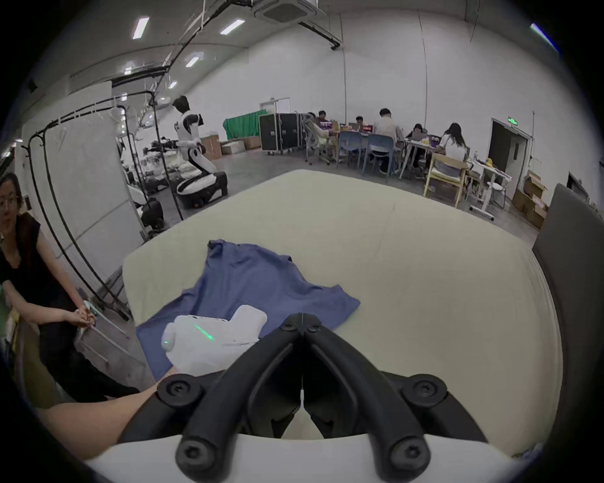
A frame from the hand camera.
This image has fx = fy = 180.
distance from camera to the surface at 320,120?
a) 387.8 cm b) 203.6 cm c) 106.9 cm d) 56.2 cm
a

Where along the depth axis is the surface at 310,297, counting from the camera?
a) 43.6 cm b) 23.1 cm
a

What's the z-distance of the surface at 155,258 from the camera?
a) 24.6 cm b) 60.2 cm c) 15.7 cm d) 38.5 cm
b

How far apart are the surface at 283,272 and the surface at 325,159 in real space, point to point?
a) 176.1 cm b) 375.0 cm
b

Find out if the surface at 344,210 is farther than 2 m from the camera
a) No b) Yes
a

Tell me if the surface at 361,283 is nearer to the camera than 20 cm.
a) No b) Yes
a

